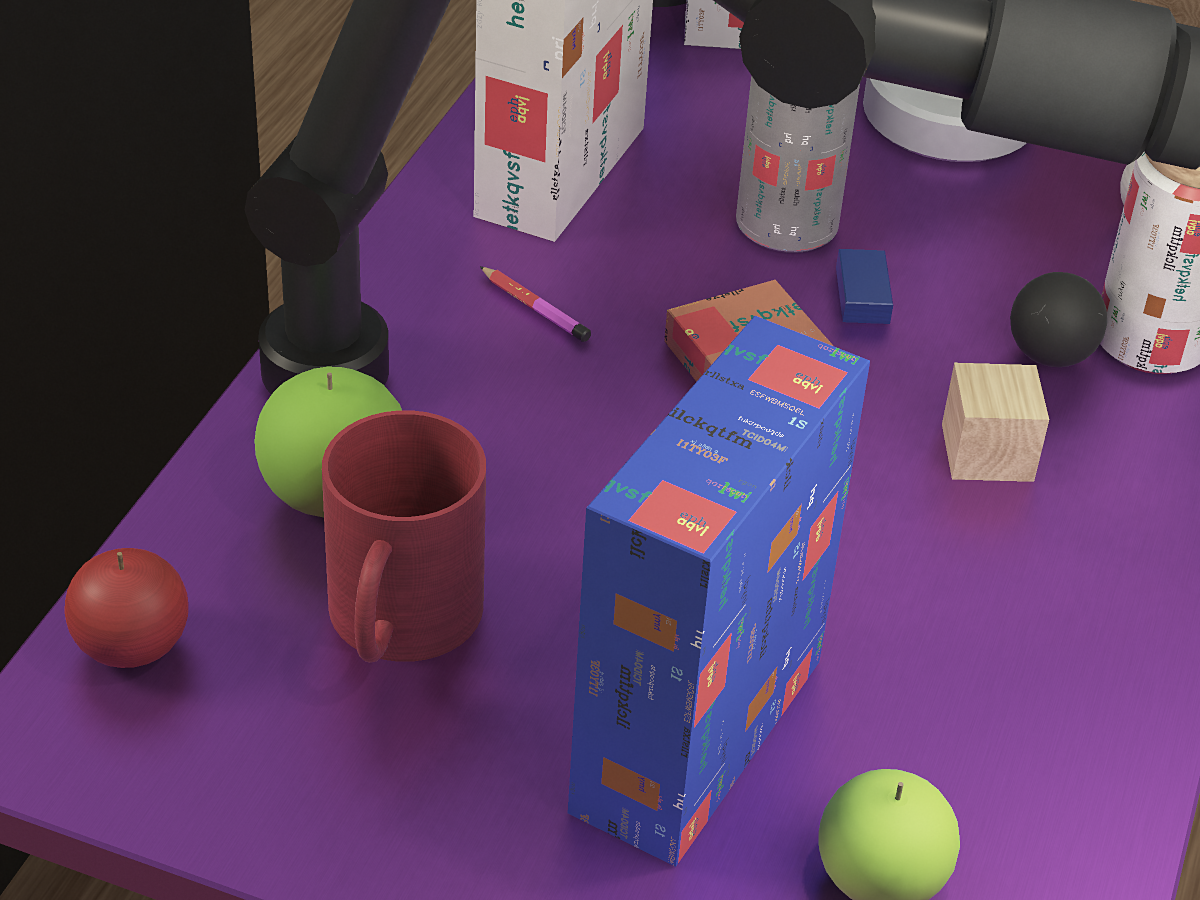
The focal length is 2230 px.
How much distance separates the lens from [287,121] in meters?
2.80

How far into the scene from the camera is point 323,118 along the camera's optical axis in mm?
1154

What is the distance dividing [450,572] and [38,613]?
83.0cm

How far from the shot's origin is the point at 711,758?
1.03 m

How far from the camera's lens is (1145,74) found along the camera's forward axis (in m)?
0.94

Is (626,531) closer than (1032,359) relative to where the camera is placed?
Yes

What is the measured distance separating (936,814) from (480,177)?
1.844ft

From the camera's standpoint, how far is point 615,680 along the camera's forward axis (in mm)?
992

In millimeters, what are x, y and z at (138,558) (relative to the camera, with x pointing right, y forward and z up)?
(-229, 1108, -54)

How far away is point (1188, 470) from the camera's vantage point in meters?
1.28

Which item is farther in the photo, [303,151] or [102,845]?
[303,151]

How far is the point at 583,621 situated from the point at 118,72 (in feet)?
2.94

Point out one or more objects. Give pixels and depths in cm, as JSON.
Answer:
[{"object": "box", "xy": [710, 584], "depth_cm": 92.6}, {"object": "block", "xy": [864, 286], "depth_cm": 136.4}]

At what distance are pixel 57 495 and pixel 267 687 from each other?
746 millimetres

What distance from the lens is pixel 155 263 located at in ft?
6.11

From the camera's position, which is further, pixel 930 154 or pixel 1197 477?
pixel 930 154

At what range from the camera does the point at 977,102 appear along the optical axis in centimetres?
95.1

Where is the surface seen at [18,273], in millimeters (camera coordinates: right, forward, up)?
(-431, 1654, 131)
